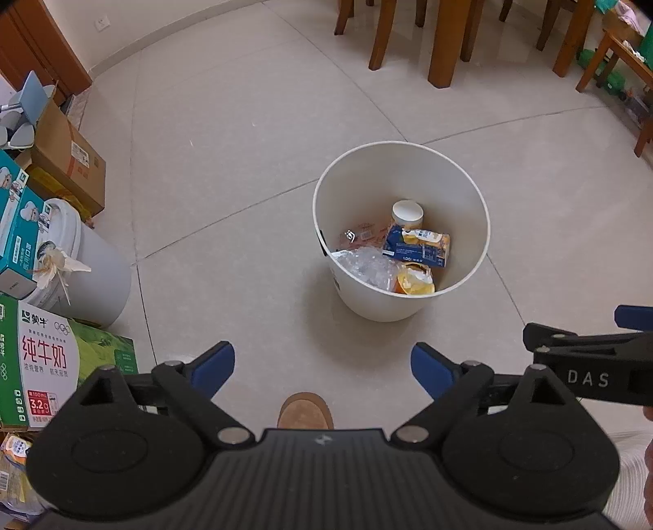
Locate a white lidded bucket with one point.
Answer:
(92, 265)

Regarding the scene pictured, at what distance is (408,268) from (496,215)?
1.052ft

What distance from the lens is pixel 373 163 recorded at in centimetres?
44.6

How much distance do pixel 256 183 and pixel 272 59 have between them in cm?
61.3

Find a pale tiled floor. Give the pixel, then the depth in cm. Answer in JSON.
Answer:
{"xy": [245, 163], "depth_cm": 73.3}

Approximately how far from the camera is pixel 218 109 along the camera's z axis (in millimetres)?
842

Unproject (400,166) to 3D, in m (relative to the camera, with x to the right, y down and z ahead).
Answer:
(0.112, -0.161, 0.449)

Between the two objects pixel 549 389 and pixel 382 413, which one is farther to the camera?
pixel 382 413

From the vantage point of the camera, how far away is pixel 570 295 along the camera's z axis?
537 mm

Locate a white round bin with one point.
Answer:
(408, 304)

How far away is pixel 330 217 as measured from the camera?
47.2cm

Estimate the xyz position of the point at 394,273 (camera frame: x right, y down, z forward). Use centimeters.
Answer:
(10.4, 0.2, 47.7)

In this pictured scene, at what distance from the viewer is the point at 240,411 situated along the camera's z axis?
521 millimetres

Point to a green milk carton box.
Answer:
(53, 363)

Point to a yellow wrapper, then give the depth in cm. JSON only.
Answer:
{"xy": [416, 279], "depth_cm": 47.0}

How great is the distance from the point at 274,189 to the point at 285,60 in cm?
61.0

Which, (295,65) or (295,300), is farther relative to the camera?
(295,65)

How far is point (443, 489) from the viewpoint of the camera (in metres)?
0.043

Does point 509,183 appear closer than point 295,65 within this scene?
Yes

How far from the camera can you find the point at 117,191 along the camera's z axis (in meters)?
0.777

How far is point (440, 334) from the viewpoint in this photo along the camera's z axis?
1.770ft

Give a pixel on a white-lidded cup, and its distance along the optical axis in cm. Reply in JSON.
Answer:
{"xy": [407, 213], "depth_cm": 47.8}

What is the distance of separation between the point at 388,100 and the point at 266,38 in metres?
0.690
